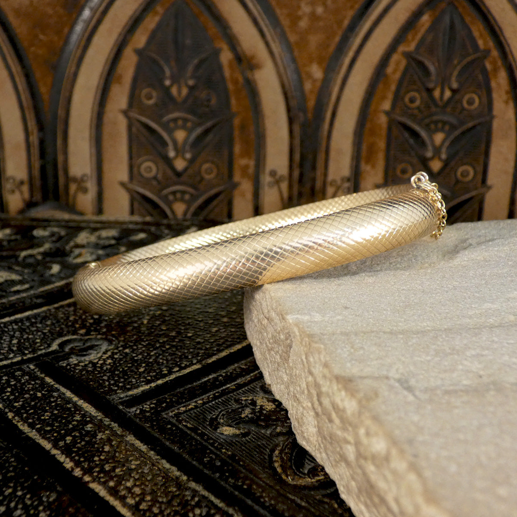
How far does the gold bangle near column 263, row 247 extend at its longest? [inches] 2.5
Please report the distance between the lens and the gold bangle near column 263, row 247. [inches] 5.7
